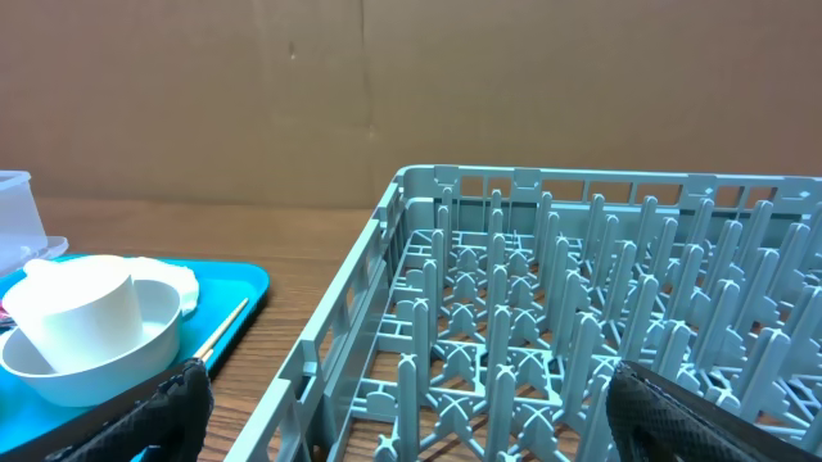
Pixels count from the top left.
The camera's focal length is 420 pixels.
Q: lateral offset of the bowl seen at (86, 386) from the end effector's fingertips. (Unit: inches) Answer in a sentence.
Measured left/right from the fingertips, the bowl seen at (86, 386) sits 8.8 in to the left.
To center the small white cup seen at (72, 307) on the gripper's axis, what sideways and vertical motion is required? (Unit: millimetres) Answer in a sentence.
To line the gripper up with the small white cup seen at (72, 307) in its own frame, it should move 224 mm to the left and 91 mm down.
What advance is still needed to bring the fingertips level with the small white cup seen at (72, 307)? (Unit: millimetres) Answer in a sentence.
To be level with the small white cup seen at (72, 307), the gripper must still advance 155 mm.
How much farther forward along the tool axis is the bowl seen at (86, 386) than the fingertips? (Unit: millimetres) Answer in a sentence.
In the gripper's forward direction, the gap from the tips to the bowl seen at (86, 386) measures 142 mm.
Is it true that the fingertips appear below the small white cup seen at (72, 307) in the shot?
Yes.
